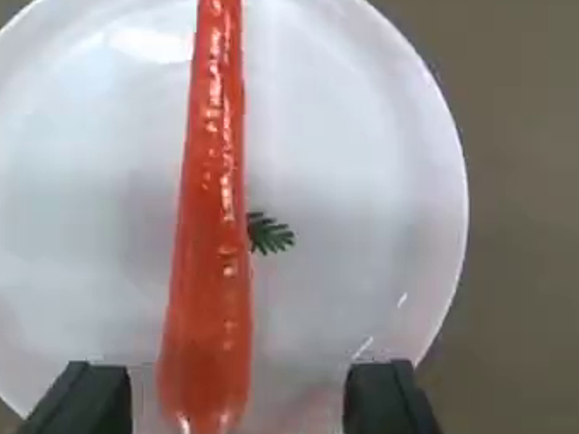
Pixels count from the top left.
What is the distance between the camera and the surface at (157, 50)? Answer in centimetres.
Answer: Looks like 22 cm.
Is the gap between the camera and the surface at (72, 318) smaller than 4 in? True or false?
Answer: false
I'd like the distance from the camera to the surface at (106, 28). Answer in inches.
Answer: Roughly 9 in.
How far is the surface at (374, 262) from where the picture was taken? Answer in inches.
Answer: About 10 in.
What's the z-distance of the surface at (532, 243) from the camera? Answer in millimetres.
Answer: The surface at (532, 243) sits about 260 mm away.
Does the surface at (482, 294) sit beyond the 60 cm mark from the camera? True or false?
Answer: false
